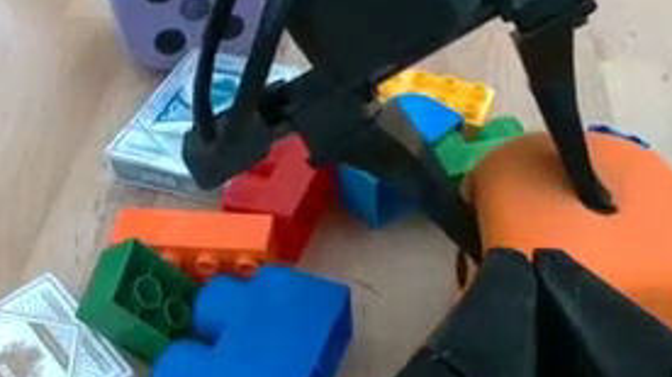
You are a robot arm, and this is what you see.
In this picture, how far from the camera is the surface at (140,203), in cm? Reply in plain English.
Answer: In this image, the depth of the surface at (140,203) is roughly 39.0 centimeters.
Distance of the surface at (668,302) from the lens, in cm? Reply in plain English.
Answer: The depth of the surface at (668,302) is 26.2 centimeters.
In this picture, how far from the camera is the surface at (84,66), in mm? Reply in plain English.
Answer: The z-distance from the camera to the surface at (84,66) is 466 millimeters.
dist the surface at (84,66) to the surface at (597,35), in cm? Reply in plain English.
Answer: The direct distance between the surface at (84,66) and the surface at (597,35) works out to 30.5 centimeters.
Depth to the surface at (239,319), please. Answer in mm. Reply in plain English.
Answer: Along the camera's viewing axis, the surface at (239,319) is 306 millimeters out.
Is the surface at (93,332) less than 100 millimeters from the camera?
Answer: nope
